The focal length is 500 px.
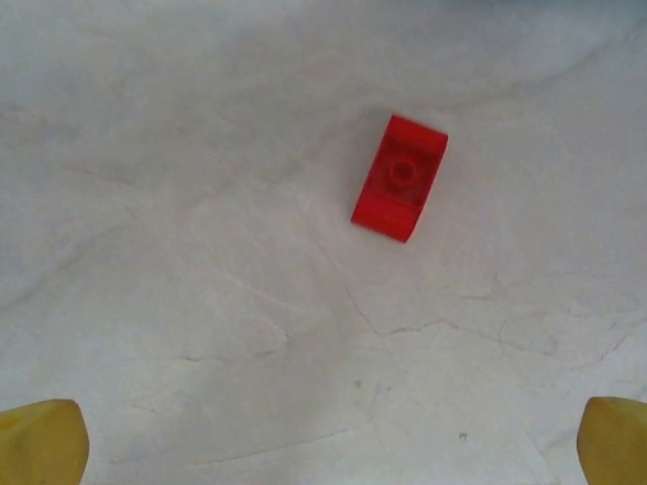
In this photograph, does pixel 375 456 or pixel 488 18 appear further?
pixel 488 18

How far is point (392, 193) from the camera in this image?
251 mm

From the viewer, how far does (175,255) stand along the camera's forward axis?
0.884 feet

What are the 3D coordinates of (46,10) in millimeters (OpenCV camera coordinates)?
(-158, -132, 283)

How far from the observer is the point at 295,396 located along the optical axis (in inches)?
10.33

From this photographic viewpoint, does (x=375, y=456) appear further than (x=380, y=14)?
No

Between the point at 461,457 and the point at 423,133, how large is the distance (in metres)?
0.169

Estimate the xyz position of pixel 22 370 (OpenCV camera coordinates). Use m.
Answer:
(-0.159, 0.068, 0.264)

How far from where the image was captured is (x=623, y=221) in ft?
0.887

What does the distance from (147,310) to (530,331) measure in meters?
0.204

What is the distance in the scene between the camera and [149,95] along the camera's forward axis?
0.912 feet

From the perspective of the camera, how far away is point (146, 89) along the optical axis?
0.913 ft

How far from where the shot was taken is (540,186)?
0.272 meters

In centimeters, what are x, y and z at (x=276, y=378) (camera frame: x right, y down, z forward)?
(-2.5, 7.1, 26.3)

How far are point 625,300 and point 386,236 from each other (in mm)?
133

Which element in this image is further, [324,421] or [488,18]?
[488,18]

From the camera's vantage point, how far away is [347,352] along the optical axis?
264 millimetres

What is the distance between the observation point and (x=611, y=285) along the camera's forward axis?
267 mm

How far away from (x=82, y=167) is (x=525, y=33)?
10.20 inches

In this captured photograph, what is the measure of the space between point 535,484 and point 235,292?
185 mm

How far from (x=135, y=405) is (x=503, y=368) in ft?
0.636
